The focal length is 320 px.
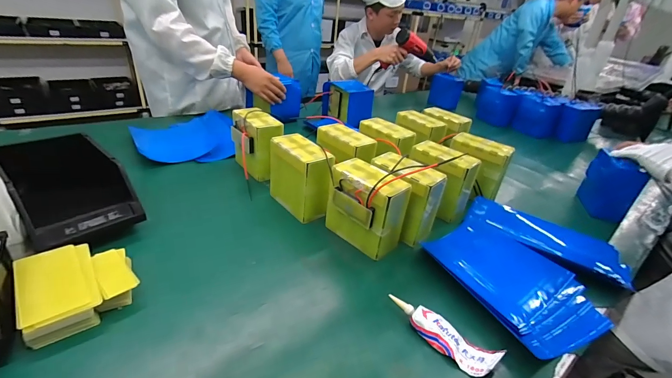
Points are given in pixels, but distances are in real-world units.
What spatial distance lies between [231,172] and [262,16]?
133.4 cm

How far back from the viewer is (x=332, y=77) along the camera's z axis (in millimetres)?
1693

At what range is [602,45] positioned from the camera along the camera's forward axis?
5.670 ft

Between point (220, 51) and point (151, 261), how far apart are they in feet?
2.433

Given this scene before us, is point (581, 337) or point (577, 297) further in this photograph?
point (577, 297)

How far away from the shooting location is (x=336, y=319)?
47.8 centimetres

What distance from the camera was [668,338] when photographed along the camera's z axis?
672mm

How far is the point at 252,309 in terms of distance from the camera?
49.2cm

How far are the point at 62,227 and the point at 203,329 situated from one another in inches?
11.15

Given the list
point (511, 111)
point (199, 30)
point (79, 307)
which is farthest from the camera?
point (511, 111)

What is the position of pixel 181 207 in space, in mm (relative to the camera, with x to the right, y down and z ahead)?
(-334, 40, 691)

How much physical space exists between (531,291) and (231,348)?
509 millimetres

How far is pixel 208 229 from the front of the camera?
631mm

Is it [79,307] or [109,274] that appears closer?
[79,307]

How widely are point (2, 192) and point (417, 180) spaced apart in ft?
2.123

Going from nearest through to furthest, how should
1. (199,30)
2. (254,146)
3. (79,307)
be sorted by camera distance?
(79,307) → (254,146) → (199,30)

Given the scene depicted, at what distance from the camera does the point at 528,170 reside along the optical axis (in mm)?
1168

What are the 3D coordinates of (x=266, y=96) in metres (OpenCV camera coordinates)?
(-0.244, -0.322, 1.115)

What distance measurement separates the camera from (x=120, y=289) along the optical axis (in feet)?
1.479

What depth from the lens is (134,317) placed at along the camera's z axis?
459mm

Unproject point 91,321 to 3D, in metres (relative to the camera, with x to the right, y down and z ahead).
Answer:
(-0.327, 0.177, 0.426)

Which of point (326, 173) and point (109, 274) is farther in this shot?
point (326, 173)

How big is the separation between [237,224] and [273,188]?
13.2 cm
